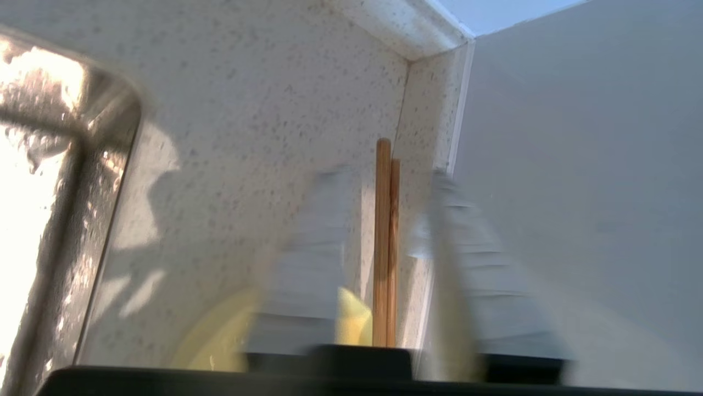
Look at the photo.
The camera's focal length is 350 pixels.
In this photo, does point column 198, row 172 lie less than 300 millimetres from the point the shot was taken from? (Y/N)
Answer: Y
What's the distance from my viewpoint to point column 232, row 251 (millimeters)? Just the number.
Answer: 205
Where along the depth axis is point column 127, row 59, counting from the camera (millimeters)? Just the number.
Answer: 166
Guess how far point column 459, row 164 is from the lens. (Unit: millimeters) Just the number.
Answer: 259
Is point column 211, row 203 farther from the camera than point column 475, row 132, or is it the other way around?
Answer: point column 475, row 132
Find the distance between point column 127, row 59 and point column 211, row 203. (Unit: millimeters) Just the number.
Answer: 80
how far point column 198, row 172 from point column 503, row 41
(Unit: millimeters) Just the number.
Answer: 226
